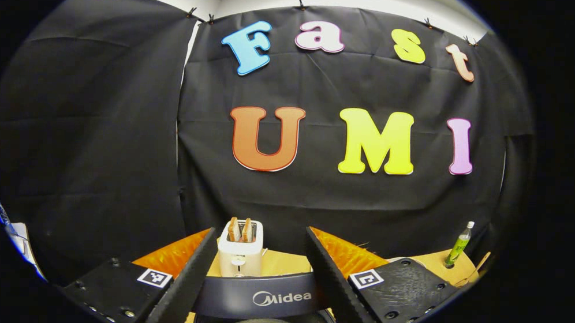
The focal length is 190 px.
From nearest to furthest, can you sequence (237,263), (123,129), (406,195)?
(237,263)
(123,129)
(406,195)

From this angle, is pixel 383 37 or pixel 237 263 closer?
pixel 237 263

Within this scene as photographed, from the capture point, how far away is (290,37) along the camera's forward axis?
28.06 inches

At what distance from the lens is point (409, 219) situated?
2.272 ft

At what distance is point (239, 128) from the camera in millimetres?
755

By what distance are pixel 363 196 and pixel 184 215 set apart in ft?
2.796

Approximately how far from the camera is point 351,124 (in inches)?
28.65

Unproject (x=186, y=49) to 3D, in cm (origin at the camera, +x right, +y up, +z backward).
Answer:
(-49.8, 65.0, -66.3)

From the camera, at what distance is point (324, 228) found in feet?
2.445

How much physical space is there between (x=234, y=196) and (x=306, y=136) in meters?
0.419

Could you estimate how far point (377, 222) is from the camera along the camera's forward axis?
0.717 metres

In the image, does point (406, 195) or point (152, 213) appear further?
point (406, 195)

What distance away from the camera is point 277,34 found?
717 millimetres

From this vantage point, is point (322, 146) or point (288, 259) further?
point (322, 146)

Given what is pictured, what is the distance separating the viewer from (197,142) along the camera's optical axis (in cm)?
73.4

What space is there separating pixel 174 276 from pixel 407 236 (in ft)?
3.225

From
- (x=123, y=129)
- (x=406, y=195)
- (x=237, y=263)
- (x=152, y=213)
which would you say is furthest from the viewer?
(x=406, y=195)

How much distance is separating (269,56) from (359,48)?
44.5cm

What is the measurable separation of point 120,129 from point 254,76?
640mm

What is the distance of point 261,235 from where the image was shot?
1.748ft

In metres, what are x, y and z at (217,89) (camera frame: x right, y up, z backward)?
(-0.320, 0.381, -0.750)

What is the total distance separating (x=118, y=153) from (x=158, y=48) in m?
0.571

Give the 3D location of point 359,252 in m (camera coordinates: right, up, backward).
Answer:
(0.054, -0.074, -0.110)
